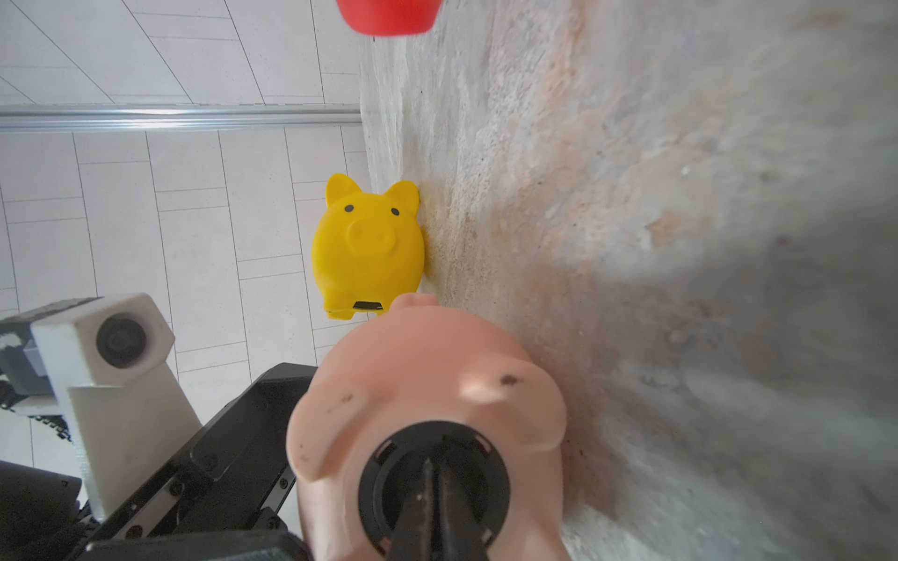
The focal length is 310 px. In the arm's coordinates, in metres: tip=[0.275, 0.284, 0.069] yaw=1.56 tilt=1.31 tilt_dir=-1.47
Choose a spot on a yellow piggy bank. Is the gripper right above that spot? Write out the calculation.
Yellow piggy bank: at (369, 242)
Where the gripper would land: (541, 448)
Offset right in the image ≈ -0.187 m
Offset up in the image ≈ -0.007 m, ignoring height (the point only appears above the landing spot because of the viewpoint)
Image right, in the arm's axes = (cos(yaw), sin(yaw)) = (cos(1.56), sin(1.56)) = (0.011, 1.000)
Image up, in the arm's axes = (-sin(yaw), cos(yaw)) = (-1.000, 0.011)
Move = offset right × image right + offset up × image up = -0.187 × (0.011, 1.000) + (-0.007) × (-1.000, 0.011) = (0.005, -0.187) m
Goal = tip + move = (0.275, 0.284) + (0.005, -0.187) = (0.280, 0.097) m
Length of the move = √(0.005² + (-0.187)²) = 0.187 m
Lined up (within 0.02 m)? 0.187 ≥ 0.02, so no
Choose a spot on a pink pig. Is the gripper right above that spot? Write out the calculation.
Pink pig: at (428, 363)
Where the gripper would land: (541, 448)
Offset right in the image ≈ -0.018 m
Offset up in the image ≈ 0.026 m
Image right, in the arm's axes = (cos(yaw), sin(yaw)) = (cos(1.56), sin(1.56)) = (0.011, 1.000)
Image up, in the arm's axes = (-sin(yaw), cos(yaw)) = (-1.000, 0.011)
Move = offset right × image right + offset up × image up = -0.018 × (0.011, 1.000) + 0.026 × (-1.000, 0.011) = (-0.026, -0.018) m
Goal = tip + move = (0.275, 0.284) + (-0.026, -0.018) = (0.249, 0.266) m
Length of the move = √((-0.026)² + (-0.018)²) = 0.032 m
Lined up (within 0.02 m)? 0.032 ≥ 0.02, so no
